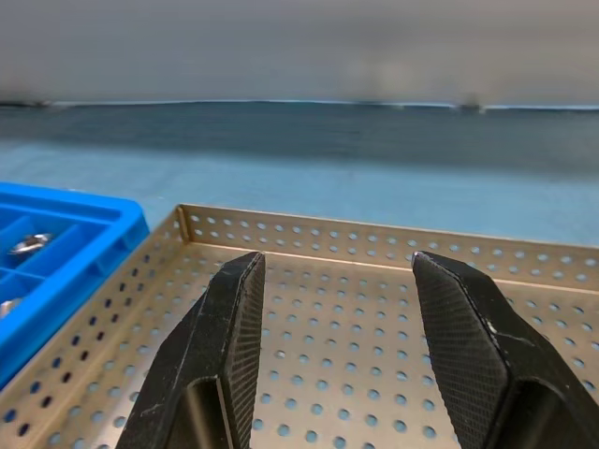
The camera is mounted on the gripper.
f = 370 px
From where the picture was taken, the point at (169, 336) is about 6.7 centimeters away.
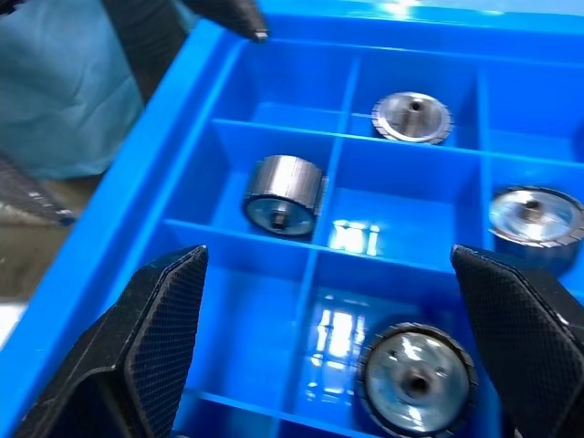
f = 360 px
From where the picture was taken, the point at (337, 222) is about 16.1 centimeters away.
